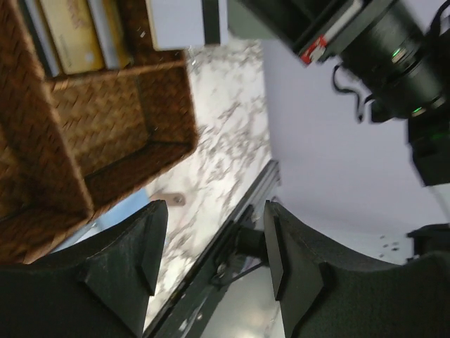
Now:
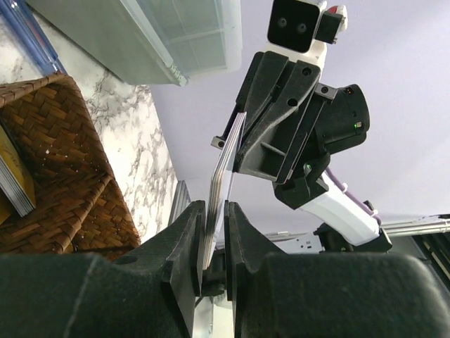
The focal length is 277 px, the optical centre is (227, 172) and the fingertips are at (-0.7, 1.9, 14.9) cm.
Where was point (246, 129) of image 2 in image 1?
out of view
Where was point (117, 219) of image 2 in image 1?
[182, 111]
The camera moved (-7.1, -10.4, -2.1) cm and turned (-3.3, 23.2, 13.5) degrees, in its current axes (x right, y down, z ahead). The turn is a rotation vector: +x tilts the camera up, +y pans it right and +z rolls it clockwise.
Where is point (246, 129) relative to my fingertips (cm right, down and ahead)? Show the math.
Same point in image 1: out of view, so can't triangulate
Depth by eye: about 18.6 cm
Right of the camera = (x - centre x) * depth / focal length = (246 - 227) * 18.6 / 277 = 1.3 cm
Down from the camera = (y - centre y) * depth / focal length = (129 - 172) * 18.6 / 277 = -2.9 cm
Offset = (right, down, depth) - fingertips = (1.3, -2.9, 18.6) - (-0.7, 1.9, 14.9) = (2.0, -4.8, 3.7) cm
Between the fingers? no
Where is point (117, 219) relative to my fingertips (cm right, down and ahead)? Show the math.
Same point in image 1: (182, 111)
Lens distortion: small
Without the rotation = (182, 111) rotated by (3.3, -23.2, -13.5) degrees = (31, 111)
Parallax in y = 111 - 219 = -108 px
Pixels from centre = 111 - 172 = -61 px
Depth = (focal length * move down - pixels from centre * move ahead) / parallax = (277 * (-10.4) - (-61) * (-2.1)) / (-108) = (-2880.8 - 128.1) / (-108) = -3008.9 / (-108) = 27.9 cm
Right of the camera = (x - centre x) * depth / focal length = (117 - 227) * 27.9 / 277 = -11.1 cm
Down from the camera = (y - centre y) * depth / focal length = (219 - 172) * 27.9 / 277 = 4.7 cm
Offset = (right, down, depth) - fingertips = (-11.1, 4.7, 27.9) - (-0.7, 1.9, 14.9) = (-10.4, 2.8, 13.0) cm
Between the fingers? no
